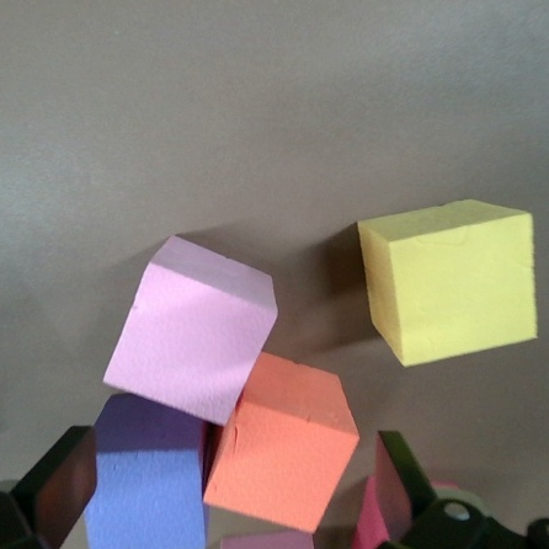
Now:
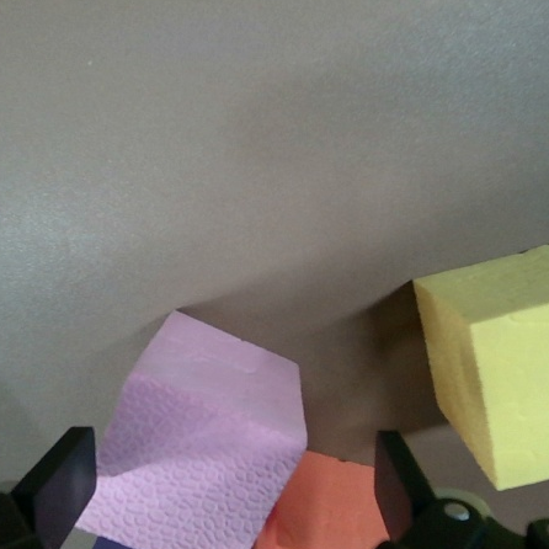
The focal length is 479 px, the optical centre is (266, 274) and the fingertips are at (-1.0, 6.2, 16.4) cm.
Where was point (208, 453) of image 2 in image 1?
[206, 323]
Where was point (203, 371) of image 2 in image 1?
[199, 271]
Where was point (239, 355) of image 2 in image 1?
[226, 265]
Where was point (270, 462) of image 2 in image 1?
[252, 327]
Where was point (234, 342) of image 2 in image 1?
[221, 258]
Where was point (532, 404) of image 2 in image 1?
[429, 303]
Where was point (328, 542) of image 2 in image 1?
[282, 404]
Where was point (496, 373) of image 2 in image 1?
[405, 279]
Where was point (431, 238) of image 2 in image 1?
[373, 191]
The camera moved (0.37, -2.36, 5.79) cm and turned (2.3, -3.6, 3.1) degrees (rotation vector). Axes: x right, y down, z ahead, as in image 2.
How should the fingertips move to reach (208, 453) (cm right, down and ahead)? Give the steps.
In image 1: (206, 323)
Lens distortion: small
Without the rotation = (206, 323) rotated by (-2.3, 3.6, -3.1) degrees = (239, 345)
Parallax in y = 345 - 453 = -108 px
Pixels from centre = 345 - 274 = 71 px
Depth = (focal length × move down - pixels from centre × move ahead) / parallax = (479 × (-2.36) - 71 × 5.79) / (-108) = (-1130.44 - 411.09) / (-108) = -1541.53 / (-108) = 14.3 cm
Right of the camera = (x - centre x) × depth / focal length = (208 - 266) × 14.3 / 479 = -1.7 cm
Down from the camera = (y - centre y) × depth / focal length = (453 - 274) × 14.3 / 479 = 5.3 cm
From the fingertips = (right, down, depth) - fingertips = (-1.7, 5.3, 14.3) - (-1.0, 6.2, 16.4) = (-0.7, -0.9, -2.1) cm
Is that point where the fingertips would close? maybe
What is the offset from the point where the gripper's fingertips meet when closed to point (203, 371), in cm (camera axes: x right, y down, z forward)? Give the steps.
In image 1: (199, 271)
Lens distortion: small
Without the rotation = (199, 271) rotated by (-2.3, 3.6, -3.1) degrees = (230, 293)
Parallax in y = 293 - 371 = -78 px
Pixels from centre = 293 - 274 = 19 px
Depth = (focal length × move down - pixels from centre × move ahead) / parallax = (479 × (-2.36) - 19 × 5.79) / (-78) = (-1130.44 - 110.01) / (-78) = -1240.45 / (-78) = 15.9 cm
Right of the camera = (x - centre x) × depth / focal length = (203 - 266) × 15.9 / 479 = -2.1 cm
Down from the camera = (y - centre y) × depth / focal length = (371 - 274) × 15.9 / 479 = 3.2 cm
From the fingertips = (right, down, depth) - fingertips = (-2.1, 3.2, 15.9) - (-1.0, 6.2, 16.4) = (-1.1, -3.0, -0.5) cm
Is that point where the fingertips would close? no
